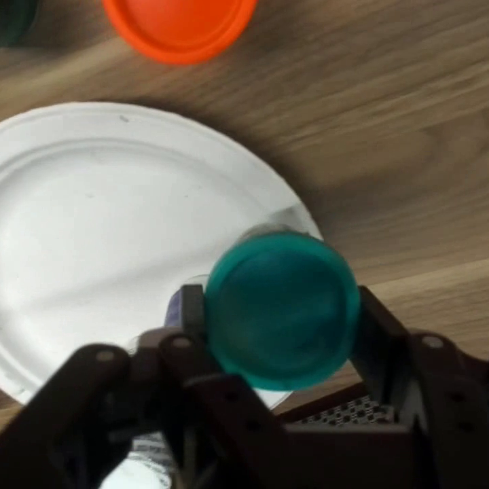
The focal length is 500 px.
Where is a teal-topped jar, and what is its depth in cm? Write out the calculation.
Pixel: (285, 303)
Endpoints: (224, 254), (339, 369)
Size in pixels = √((339 - 224)² + (369 - 254)²) = 163 px
Actual size ≈ 5.2 cm
Distance = focal length · actual size / size in pixels = 500 · 5.2 / 163 = 16.0 cm
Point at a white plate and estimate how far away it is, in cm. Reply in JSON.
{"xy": [74, 225], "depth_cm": 26.6}
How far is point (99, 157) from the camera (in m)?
0.241
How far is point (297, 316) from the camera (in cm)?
16.1
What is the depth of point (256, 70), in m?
0.219
